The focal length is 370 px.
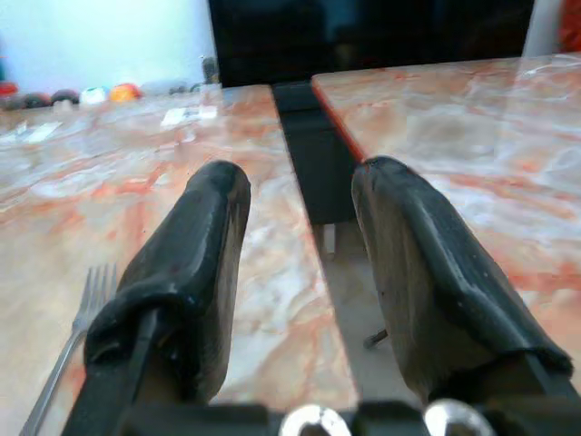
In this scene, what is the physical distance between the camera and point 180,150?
506mm

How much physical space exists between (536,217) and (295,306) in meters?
0.21

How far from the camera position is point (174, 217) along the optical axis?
69 millimetres

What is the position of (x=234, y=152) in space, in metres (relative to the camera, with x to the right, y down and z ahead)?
(-0.070, -0.083, 0.484)

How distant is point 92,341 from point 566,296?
0.836 feet

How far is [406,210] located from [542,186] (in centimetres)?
33.1

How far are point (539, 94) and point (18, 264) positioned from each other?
27.89 inches

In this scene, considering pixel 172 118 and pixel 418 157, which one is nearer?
pixel 418 157

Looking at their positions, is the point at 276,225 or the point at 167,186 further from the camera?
the point at 167,186

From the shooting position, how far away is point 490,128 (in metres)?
0.46

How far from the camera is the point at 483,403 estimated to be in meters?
0.07

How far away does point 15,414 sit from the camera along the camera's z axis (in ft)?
0.61

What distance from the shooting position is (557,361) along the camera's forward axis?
60 mm

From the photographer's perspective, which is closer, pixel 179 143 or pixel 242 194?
pixel 242 194

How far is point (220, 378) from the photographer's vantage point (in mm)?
77

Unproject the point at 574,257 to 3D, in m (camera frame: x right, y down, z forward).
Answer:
(0.194, 0.028, 0.246)

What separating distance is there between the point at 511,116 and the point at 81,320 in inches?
21.41

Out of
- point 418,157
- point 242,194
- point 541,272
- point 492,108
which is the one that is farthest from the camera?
point 492,108

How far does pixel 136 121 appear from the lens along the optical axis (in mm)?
661

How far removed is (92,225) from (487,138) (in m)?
0.44

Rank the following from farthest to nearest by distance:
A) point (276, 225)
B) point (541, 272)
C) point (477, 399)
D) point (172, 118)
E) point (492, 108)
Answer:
1. point (172, 118)
2. point (492, 108)
3. point (276, 225)
4. point (541, 272)
5. point (477, 399)

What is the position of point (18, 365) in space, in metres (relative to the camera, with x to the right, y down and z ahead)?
(-0.155, 0.087, 0.212)

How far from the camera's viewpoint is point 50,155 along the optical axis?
52.7 cm
